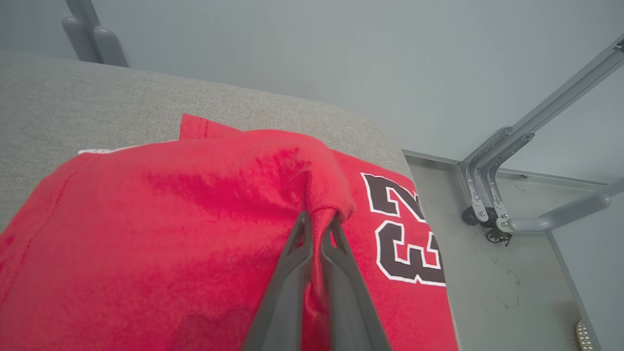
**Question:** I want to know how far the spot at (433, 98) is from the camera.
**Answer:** 58.6 cm.

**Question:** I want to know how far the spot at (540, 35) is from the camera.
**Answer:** 45.0 cm.

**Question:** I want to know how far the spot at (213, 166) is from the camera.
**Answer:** 13.0 cm.

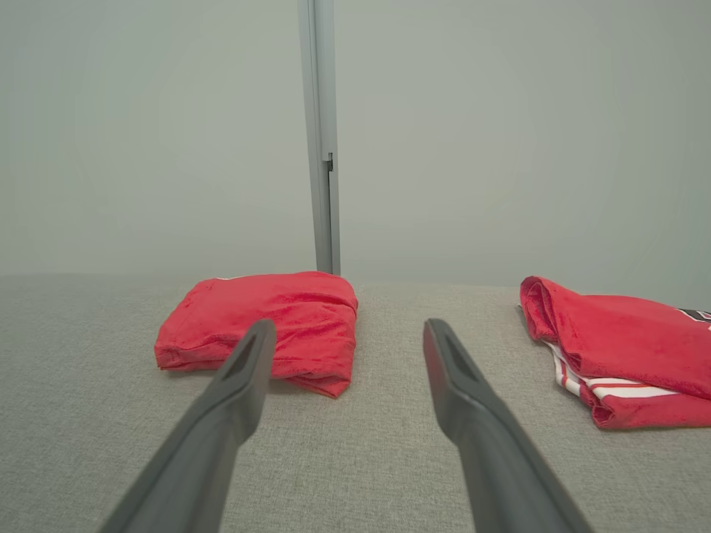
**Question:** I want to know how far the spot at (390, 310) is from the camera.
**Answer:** 39.9 cm.

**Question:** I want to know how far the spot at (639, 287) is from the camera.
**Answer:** 75.4 cm.

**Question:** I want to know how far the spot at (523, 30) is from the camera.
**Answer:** 63.3 cm.

